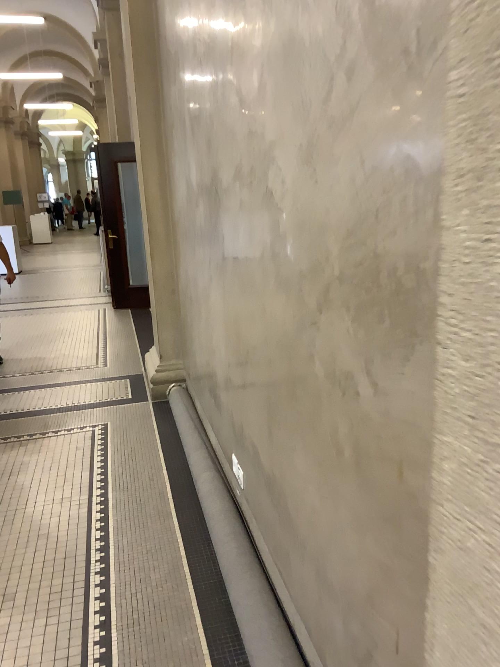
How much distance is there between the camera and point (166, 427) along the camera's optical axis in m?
3.73

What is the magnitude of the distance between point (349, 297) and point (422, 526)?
1.47ft

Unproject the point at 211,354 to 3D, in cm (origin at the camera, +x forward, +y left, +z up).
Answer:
(281, 20, -12)

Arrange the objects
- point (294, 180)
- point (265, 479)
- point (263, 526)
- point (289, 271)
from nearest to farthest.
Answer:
point (294, 180), point (289, 271), point (265, 479), point (263, 526)

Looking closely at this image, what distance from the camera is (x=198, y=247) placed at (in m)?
2.93

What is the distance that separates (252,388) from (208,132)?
1.10m

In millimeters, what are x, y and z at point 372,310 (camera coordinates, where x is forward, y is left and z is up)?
(1026, -224, 40)

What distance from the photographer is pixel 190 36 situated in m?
2.49

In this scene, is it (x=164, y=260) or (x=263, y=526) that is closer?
(x=263, y=526)

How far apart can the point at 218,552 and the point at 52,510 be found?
101cm

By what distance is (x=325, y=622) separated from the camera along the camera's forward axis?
1.49m

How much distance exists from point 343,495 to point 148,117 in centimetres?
346

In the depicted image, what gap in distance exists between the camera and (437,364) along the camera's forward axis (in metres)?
0.52

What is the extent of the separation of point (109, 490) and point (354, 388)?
2.17 m

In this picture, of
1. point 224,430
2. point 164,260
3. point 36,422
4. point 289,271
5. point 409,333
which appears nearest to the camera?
point 409,333

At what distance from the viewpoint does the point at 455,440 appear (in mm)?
503

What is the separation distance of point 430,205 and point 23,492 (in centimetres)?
282

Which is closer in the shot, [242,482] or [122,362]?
[242,482]

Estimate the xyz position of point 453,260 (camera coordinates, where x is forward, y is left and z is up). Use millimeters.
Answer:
(470, -171, 60)

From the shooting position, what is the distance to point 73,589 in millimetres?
2221

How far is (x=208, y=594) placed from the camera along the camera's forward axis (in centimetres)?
215

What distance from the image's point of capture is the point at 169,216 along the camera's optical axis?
3.73m
